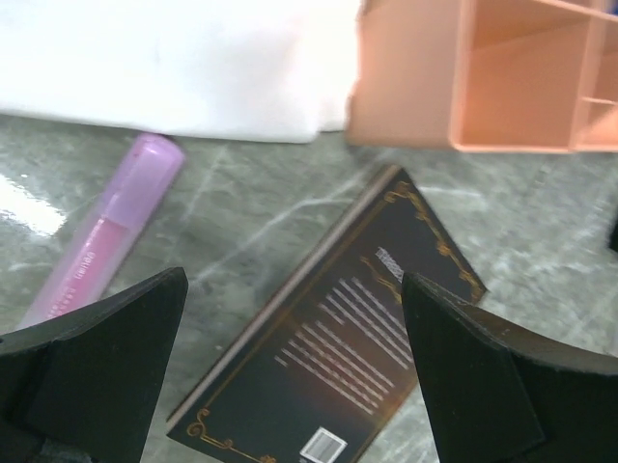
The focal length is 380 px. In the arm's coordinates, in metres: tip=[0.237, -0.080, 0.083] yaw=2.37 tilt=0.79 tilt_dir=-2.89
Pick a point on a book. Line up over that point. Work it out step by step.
Book: at (305, 388)
Where the gripper would land: (236, 237)
Error right in the image ≈ 0.039 m
Error up in the image ≈ -0.103 m
Image right, in the arm's axes = (cos(yaw), sin(yaw)) = (cos(2.37), sin(2.37)) = (-0.717, 0.697)
Image up, in the arm's axes = (-sin(yaw), cos(yaw)) = (-0.697, -0.717)
Move = error right × image right + error up × image up = 0.039 × (-0.717, 0.697) + (-0.103) × (-0.697, -0.717) = (0.044, 0.101) m
Target = tip + move = (0.237, -0.080) + (0.044, 0.101) = (0.281, 0.021) m
Length of the move = √(0.044² + 0.101²) = 0.110 m
Lined up before the move (within 0.02 m)? 0.110 ≥ 0.02, so no
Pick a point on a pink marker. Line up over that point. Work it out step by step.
Pink marker: at (103, 238)
Where the gripper would land: (236, 237)
Error right in the image ≈ -0.067 m
Error up in the image ≈ 0.009 m
Image right, in the arm's axes = (cos(yaw), sin(yaw)) = (cos(2.37), sin(2.37)) = (-0.717, 0.697)
Image up, in the arm's axes = (-sin(yaw), cos(yaw)) = (-0.697, -0.717)
Move = error right × image right + error up × image up = -0.067 × (-0.717, 0.697) + 0.009 × (-0.697, -0.717) = (0.042, -0.053) m
Target = tip + move = (0.237, -0.080) + (0.042, -0.053) = (0.279, -0.133) m
Length of the move = √(0.042² + (-0.053)²) = 0.068 m
Lined up before the move (within 0.02 m)? 0.068 ≥ 0.02, so no
